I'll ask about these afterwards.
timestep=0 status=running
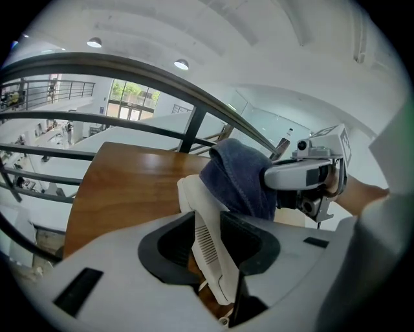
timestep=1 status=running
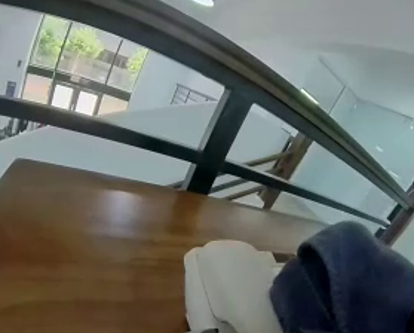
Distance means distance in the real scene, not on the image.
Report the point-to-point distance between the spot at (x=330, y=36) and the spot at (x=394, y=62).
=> 4 feet
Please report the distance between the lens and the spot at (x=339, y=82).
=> 15 feet
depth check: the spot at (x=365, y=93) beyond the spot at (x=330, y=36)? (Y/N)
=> Y
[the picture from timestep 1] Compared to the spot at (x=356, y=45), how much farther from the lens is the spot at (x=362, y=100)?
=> 6 feet
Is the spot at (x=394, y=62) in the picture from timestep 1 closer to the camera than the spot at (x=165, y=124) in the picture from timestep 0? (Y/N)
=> N
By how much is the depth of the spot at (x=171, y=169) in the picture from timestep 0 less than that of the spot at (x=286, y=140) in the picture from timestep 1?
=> 8 feet
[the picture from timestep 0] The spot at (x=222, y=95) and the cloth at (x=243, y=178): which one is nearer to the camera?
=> the cloth at (x=243, y=178)
